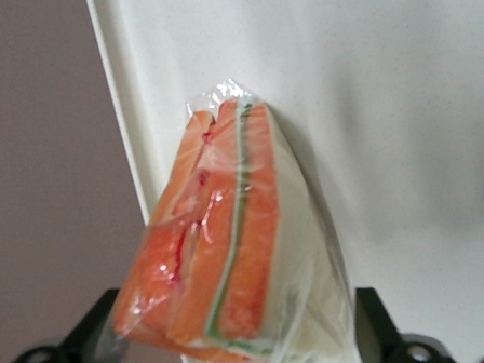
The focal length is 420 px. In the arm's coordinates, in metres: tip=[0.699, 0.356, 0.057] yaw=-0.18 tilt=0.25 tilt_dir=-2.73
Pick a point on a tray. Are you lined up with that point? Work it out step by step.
Tray: at (408, 22)
Spot straight below the gripper: (245, 294)
Offset right in the picture ≈ 0.058 m
Offset up in the picture ≈ 0.098 m
Picture right, in the arm's axes = (cos(yaw), sin(yaw)) = (cos(-0.18), sin(-0.18)) = (0.984, -0.179)
Picture up, in the arm's axes = (-sin(yaw), cos(yaw)) = (0.179, 0.984)
Move = offset right × picture right + offset up × picture up = 0.058 × (0.984, -0.179) + 0.098 × (0.179, 0.984) = (0.075, 0.086) m
Goal = tip + move = (0.699, 0.356) + (0.075, 0.086) = (0.774, 0.442) m
Length of the move = √(0.075² + 0.086²) = 0.114 m
Lined up (within 0.02 m)? 0.114 ≥ 0.02, so no
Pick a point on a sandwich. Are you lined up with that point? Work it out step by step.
Sandwich: at (234, 226)
Spot straight below the gripper: (245, 294)
Offset right in the picture ≈ 0.003 m
Offset up in the picture ≈ 0.037 m
Picture right, in the arm's axes = (cos(yaw), sin(yaw)) = (cos(-0.18), sin(-0.18)) = (0.984, -0.179)
Picture up, in the arm's axes = (-sin(yaw), cos(yaw)) = (0.179, 0.984)
Move = offset right × picture right + offset up × picture up = 0.003 × (0.984, -0.179) + 0.037 × (0.179, 0.984) = (0.010, 0.036) m
Goal = tip + move = (0.699, 0.356) + (0.010, 0.036) = (0.709, 0.392) m
Length of the move = √(0.010² + 0.036²) = 0.037 m
Lined up (within 0.02 m)? 0.037 ≥ 0.02, so no
